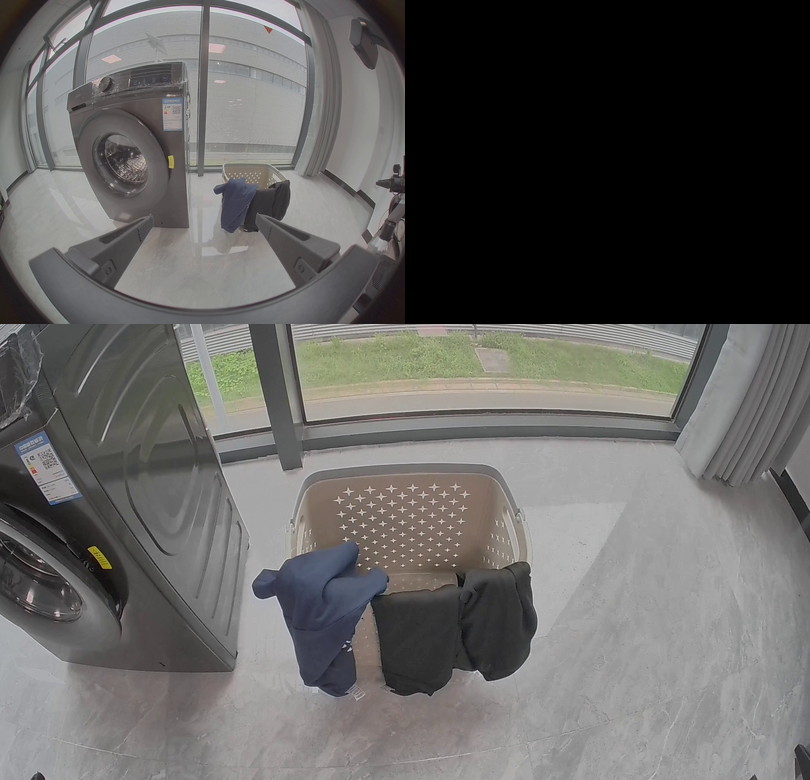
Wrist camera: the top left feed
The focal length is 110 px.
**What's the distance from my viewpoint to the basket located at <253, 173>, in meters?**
About 0.757 m.

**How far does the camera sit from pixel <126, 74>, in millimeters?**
About 266 mm.

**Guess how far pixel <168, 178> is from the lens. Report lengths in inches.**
About 16.0 in.

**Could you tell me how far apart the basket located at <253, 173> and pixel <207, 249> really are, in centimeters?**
About 58.2 cm.

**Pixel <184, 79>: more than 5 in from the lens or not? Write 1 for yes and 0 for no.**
1

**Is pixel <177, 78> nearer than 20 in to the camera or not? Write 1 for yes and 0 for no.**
1

